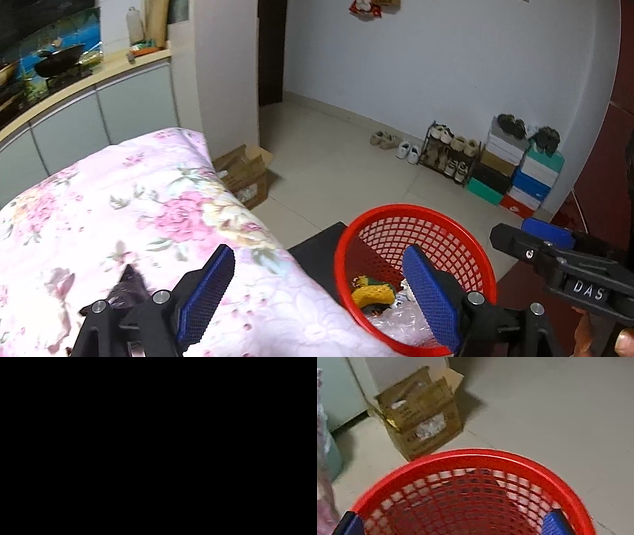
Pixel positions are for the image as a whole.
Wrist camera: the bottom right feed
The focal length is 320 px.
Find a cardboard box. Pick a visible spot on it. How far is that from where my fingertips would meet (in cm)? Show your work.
Where the fingertips would meet: at (456, 524), depth ≈ 12.9 cm
Cardboard box: at (419, 412), depth ≈ 114.0 cm
Ahead = object depth - fingertip depth = 114.0 - 12.9 = 101.1 cm
Right of the fingertips ≈ -12.3 cm
Down from the fingertips ≈ -12.3 cm
Straight-line distance = √(ahead² + right² + down²) = √(101.1² + (-12.3)² + (-12.3)²) = 102.6 cm
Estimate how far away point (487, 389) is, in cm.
149.6
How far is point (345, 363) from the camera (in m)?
1.33
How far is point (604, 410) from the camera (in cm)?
122.2
